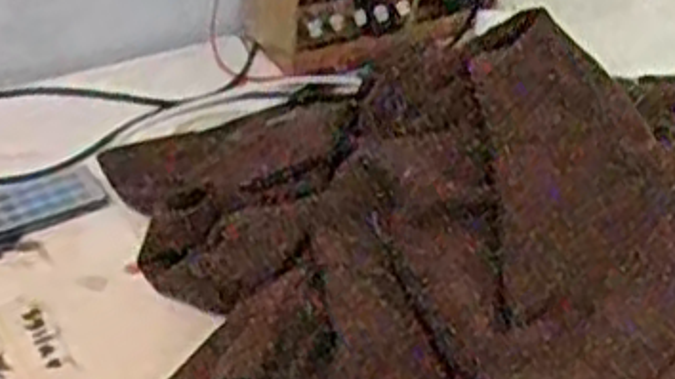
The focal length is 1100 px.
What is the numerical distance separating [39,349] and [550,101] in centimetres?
27.6

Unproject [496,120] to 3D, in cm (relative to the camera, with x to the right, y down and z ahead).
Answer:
(7.6, -3.3, 52.4)

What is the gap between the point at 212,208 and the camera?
0.58m

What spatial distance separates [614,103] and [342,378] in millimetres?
203

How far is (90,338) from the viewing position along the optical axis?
0.55 meters

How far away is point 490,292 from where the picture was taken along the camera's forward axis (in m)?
0.48

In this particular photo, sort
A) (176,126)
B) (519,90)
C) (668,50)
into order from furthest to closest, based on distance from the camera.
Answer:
(668,50) → (176,126) → (519,90)

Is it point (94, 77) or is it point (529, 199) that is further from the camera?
point (94, 77)

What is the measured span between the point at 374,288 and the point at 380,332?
0.066 ft

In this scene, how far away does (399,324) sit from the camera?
0.48 meters

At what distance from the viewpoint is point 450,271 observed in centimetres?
48.9

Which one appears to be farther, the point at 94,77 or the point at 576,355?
the point at 94,77

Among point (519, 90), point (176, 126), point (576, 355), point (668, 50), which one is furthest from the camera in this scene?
point (668, 50)

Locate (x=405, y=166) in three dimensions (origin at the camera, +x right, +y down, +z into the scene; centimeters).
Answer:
(3.1, -1.1, 50.9)

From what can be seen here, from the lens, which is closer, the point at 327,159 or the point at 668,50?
the point at 327,159

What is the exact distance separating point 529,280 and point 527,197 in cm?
4.2

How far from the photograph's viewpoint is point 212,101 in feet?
2.32

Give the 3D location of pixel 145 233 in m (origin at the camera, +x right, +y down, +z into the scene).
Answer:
(-0.101, 0.023, 0.588)

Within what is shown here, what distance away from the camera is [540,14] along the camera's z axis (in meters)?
0.56

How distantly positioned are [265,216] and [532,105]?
0.14 m

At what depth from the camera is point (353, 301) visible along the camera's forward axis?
0.48 m

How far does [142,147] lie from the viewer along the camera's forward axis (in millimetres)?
668

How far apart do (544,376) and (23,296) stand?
270 millimetres
